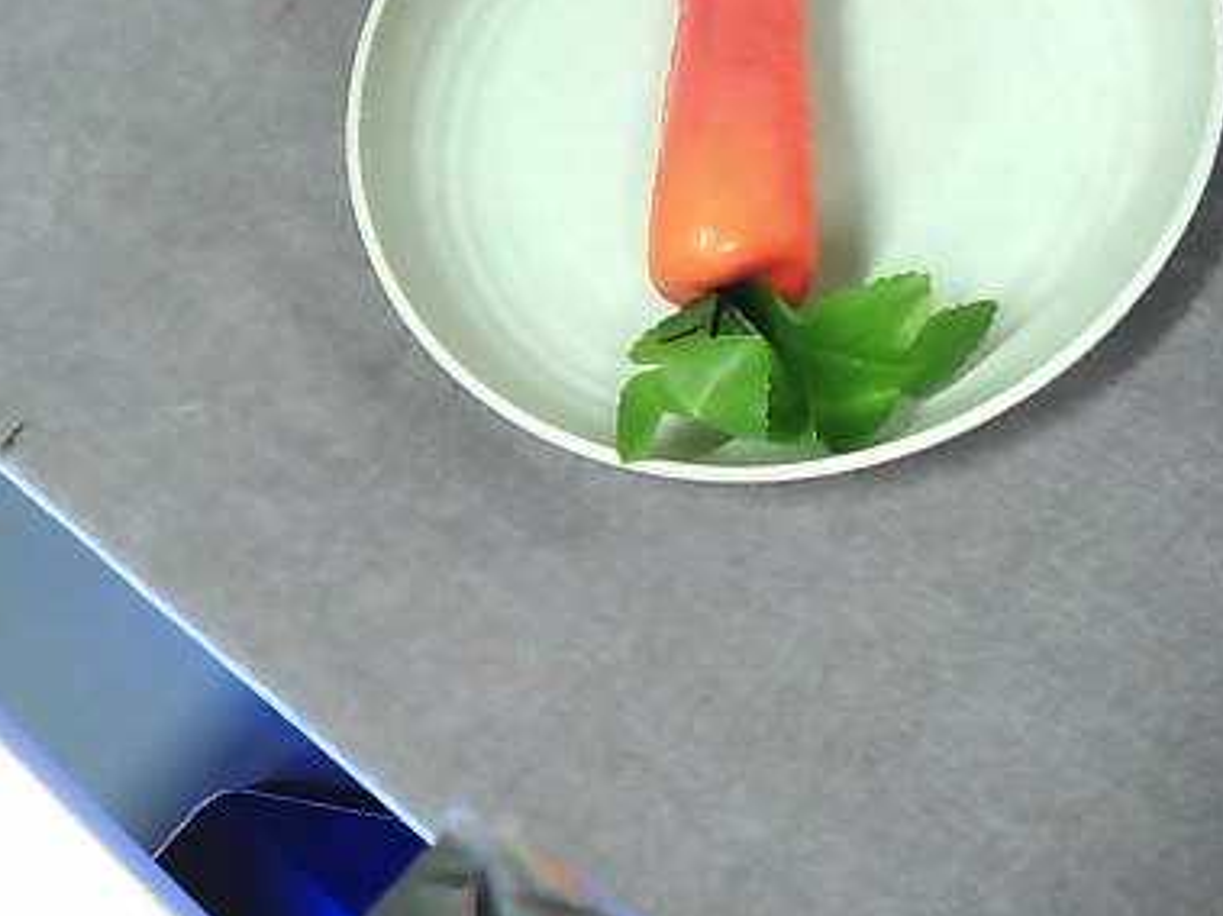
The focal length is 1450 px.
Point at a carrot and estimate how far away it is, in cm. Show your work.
Position in the image: (737, 217)
Edge pixels: (672, 58), (808, 58)
Span in the image = 808 - 672 = 136 px
True span ~ 3.1 cm
Distance from the camera = focal length * true span / span in the image = 1450 * 3.1 / 136 = 33.1 cm
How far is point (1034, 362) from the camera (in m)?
0.31
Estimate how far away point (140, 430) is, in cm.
37.9
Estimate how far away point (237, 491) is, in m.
0.37
